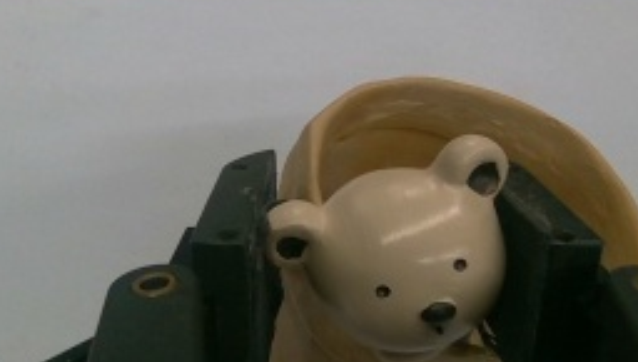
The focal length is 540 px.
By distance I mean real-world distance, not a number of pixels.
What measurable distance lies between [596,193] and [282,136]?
0.12 metres

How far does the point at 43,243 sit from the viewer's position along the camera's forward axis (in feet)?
0.53

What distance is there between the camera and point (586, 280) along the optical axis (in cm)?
7.5

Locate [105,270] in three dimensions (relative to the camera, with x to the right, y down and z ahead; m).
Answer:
(-0.064, 0.027, 0.161)

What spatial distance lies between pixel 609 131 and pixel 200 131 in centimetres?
19.3

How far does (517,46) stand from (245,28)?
5.58 inches

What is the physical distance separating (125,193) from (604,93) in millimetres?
237

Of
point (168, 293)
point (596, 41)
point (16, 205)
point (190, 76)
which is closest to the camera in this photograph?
point (168, 293)

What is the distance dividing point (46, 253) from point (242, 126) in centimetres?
8.2

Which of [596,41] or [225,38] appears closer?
[225,38]

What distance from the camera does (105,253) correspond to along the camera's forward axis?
16.4 centimetres

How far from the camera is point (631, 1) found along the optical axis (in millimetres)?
340

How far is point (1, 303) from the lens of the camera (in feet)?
0.49

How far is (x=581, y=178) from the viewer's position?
125 millimetres

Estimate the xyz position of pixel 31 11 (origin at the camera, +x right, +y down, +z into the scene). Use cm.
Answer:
(-11.4, -6.7, 21.2)

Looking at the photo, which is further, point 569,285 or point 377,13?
point 377,13

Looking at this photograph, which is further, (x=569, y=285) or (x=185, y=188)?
(x=185, y=188)

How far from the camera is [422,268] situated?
0.247 feet

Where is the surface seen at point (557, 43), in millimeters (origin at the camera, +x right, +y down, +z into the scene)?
(128, -73, 292)

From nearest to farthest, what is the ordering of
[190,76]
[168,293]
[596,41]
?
[168,293]
[190,76]
[596,41]

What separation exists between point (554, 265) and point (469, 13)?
0.24m

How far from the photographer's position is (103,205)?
0.568 feet

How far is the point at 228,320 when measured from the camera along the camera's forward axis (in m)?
0.08
